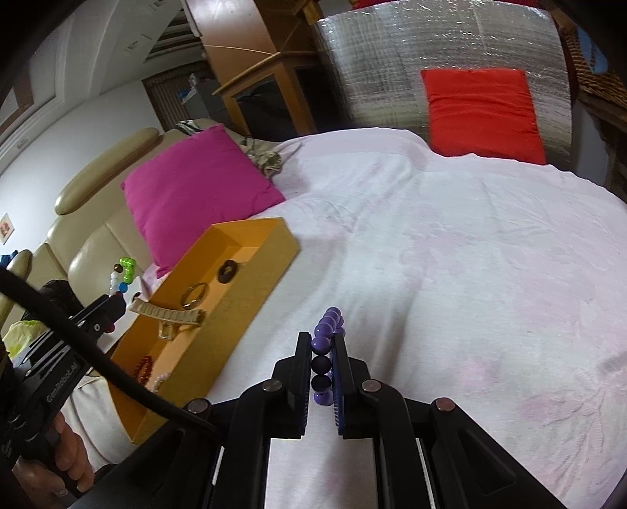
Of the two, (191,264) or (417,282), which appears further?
(191,264)

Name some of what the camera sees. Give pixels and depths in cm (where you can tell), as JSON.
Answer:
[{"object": "purple bead bracelet", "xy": [327, 325]}, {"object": "tray", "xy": [250, 289], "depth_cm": 29.7}]

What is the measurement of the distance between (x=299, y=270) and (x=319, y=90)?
2.985 ft

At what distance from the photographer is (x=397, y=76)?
0.66m

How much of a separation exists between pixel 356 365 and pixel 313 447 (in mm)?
140

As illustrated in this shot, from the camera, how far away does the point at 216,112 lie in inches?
131.43

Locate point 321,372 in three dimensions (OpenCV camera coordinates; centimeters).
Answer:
(0.2, 4.7, 11.0)

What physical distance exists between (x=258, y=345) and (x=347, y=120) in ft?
3.40

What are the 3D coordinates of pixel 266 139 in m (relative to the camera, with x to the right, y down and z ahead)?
(-0.236, -0.634, 0.972)

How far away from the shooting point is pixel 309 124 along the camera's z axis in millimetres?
834

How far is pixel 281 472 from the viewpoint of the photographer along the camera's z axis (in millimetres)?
162

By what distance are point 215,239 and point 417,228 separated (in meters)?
0.37

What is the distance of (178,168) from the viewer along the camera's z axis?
0.51 metres

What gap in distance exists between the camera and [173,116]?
3163mm

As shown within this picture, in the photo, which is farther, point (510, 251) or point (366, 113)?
point (366, 113)

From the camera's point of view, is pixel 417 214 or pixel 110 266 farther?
pixel 110 266

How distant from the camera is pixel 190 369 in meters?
0.23

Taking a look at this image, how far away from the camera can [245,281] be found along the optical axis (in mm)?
288
